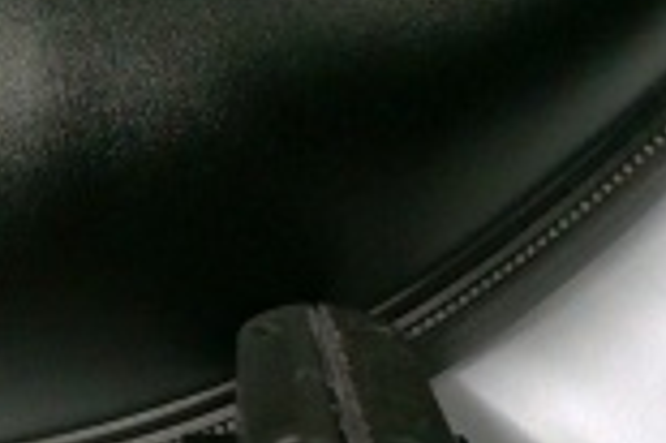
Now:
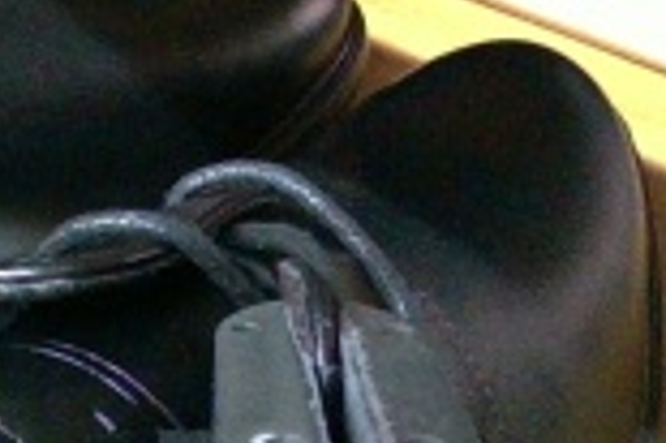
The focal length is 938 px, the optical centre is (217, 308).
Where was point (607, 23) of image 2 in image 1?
out of view
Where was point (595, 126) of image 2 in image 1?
out of view
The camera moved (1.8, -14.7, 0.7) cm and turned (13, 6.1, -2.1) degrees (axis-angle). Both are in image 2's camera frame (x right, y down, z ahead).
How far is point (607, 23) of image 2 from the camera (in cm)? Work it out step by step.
Same point in image 1: out of view, so can't triangulate
Depth ≈ 31.7 cm
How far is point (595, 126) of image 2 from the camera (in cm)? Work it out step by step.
Same point in image 1: out of view, so can't triangulate
Depth ≈ 21.2 cm
